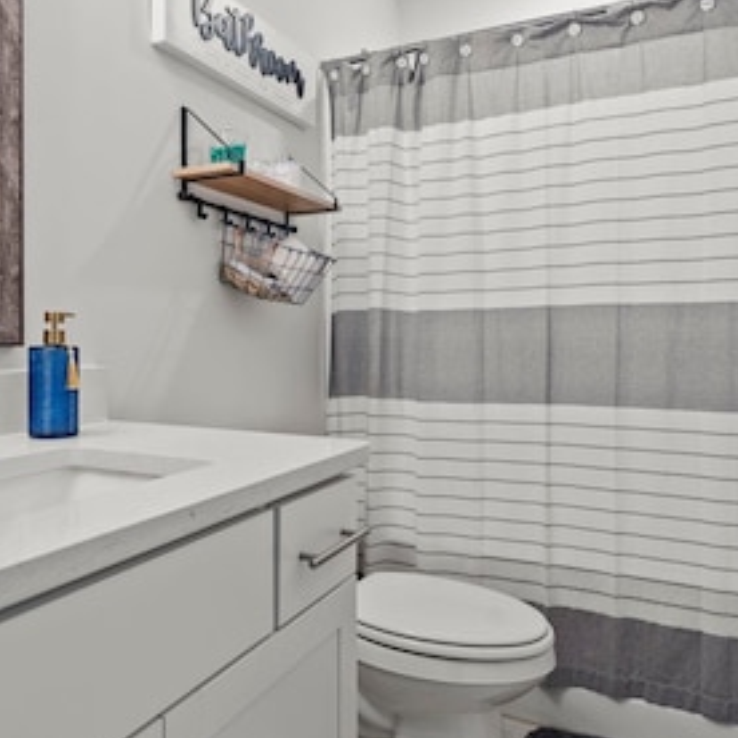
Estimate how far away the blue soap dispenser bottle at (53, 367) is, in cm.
124.7
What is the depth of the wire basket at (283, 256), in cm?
189.3
